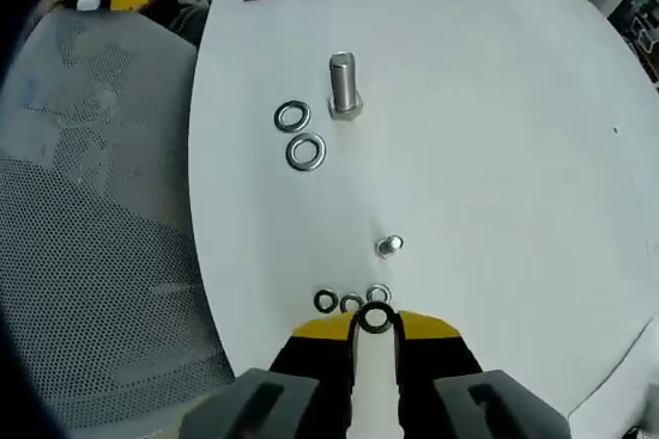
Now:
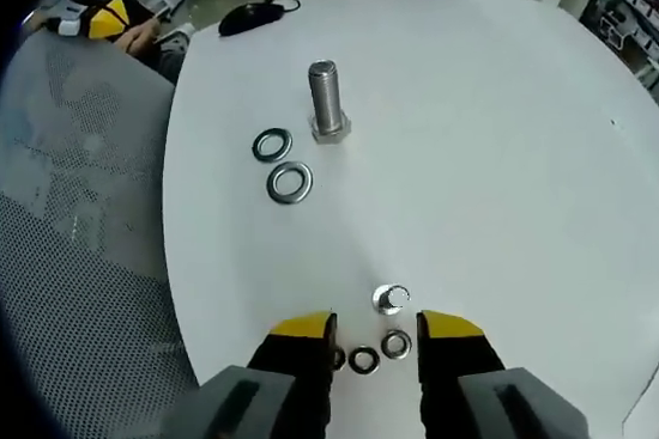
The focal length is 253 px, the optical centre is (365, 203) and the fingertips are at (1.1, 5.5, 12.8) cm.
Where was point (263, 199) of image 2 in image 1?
[281, 165]
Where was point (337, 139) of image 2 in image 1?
[350, 117]
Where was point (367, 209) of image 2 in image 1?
[371, 183]
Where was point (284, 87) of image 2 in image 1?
[304, 59]
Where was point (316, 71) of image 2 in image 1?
[337, 62]
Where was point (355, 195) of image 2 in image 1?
[362, 169]
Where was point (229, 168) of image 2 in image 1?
[251, 133]
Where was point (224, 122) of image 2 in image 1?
[247, 90]
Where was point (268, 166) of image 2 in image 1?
[288, 136]
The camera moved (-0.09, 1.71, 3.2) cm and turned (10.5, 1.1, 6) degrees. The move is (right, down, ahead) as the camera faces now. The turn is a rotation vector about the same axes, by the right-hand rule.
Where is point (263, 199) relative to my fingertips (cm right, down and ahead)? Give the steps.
In image 1: (281, 165)
Lens distortion: too large to triangulate
Depth by eye ≈ 18.6 cm
Right of the camera ≈ -8.0 cm
Down from the camera ≈ -0.4 cm
From the fingertips = (right, down, depth) - fingertips = (-8.0, -0.4, 18.6) - (1.1, 5.5, 12.8) = (-9.1, -5.9, 5.8) cm
If I closed now, would that point be between the fingertips? no
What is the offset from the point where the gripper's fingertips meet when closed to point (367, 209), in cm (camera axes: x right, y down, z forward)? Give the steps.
In image 1: (371, 183)
Lens distortion: small
Corrected for the turn = (371, 183) rotated by (-10.5, -1.1, -6) degrees = (366, 229)
Parallax in y = 229 - 209 = 20 px
Pixels from centre = 229 - 203 = 26 px
Depth = (focal length · move down - pixels from centre · move ahead) / parallax = (253 · 1.71 - 26 · 3.2) / 20 = (432.63 - 83.2) / 20 = 349.43 / 20 = 17.5 cm
Right of the camera = (x - centre x) · depth / focal length = (367 - 365) · 17.5 / 253 = 0.1 cm
Down from the camera = (y - centre y) · depth / focal length = (209 - 203) · 17.5 / 253 = 0.4 cm
From the fingertips = (right, down, depth) - fingertips = (0.1, 0.4, 17.5) - (1.1, 5.5, 12.8) = (-1.0, -5.1, 4.7) cm
If I closed now, would that point be between the fingertips? no
